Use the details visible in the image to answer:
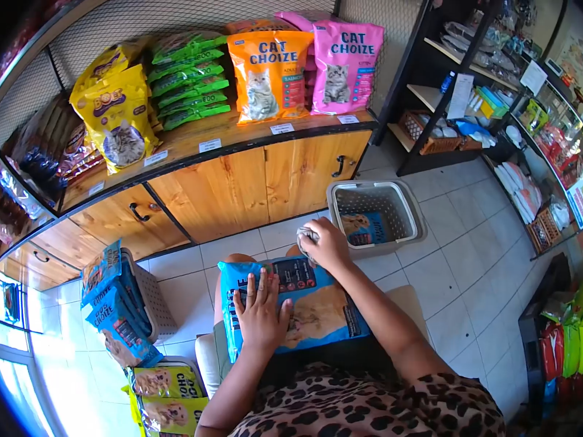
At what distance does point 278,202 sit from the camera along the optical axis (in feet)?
2.955

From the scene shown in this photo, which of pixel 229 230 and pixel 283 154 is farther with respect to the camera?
pixel 229 230

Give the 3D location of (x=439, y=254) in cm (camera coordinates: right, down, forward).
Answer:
(80.2, 19.6, 101.5)

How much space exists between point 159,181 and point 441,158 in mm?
1531

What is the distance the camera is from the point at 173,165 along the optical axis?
0.509 meters

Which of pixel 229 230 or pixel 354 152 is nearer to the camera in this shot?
pixel 354 152

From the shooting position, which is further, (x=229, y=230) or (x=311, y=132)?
(x=229, y=230)

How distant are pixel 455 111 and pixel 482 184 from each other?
87.0 centimetres

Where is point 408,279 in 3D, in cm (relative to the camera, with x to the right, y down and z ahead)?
(56.1, 29.7, 94.3)

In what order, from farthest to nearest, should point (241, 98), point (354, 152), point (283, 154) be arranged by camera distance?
point (354, 152) → point (283, 154) → point (241, 98)

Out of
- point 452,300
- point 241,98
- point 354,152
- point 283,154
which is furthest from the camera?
point 452,300

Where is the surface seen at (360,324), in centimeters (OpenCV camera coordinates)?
(13.7, 21.6, 40.3)

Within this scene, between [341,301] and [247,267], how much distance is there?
0.668ft

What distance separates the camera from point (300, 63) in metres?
0.469

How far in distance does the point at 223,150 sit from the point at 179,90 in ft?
0.737

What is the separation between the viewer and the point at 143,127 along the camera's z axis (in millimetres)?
454

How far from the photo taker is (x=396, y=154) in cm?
125.6

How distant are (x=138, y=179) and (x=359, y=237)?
2.803 ft

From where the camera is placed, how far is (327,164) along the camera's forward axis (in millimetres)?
776

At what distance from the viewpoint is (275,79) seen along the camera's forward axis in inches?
18.58

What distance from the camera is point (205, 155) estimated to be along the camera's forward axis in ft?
1.760

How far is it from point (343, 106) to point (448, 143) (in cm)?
90.3

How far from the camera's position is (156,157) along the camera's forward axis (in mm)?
516
